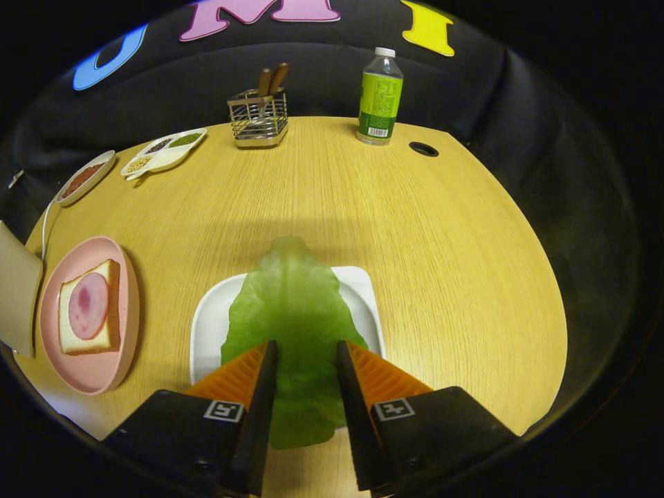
1. Where in the image can you see the large green leaf?
(290, 311)
2. Need depth of the white tray at (360, 290) from the camera.
17.5 centimeters.
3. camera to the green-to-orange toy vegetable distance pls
I'd need a view that shows the green-to-orange toy vegetable, and this one doesn't.
4. Is there a green bottle in this image?
Yes.
